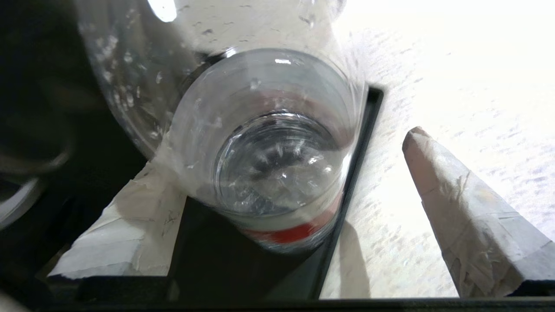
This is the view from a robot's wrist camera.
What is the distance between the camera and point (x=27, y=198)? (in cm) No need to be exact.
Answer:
23 centimeters.
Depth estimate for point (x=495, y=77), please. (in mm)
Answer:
221 millimeters.
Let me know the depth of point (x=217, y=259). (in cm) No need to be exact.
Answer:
20 centimeters.
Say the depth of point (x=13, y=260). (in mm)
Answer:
220 millimeters.
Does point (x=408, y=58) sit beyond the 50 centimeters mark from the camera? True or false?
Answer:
False.
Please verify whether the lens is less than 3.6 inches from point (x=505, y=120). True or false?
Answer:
False.
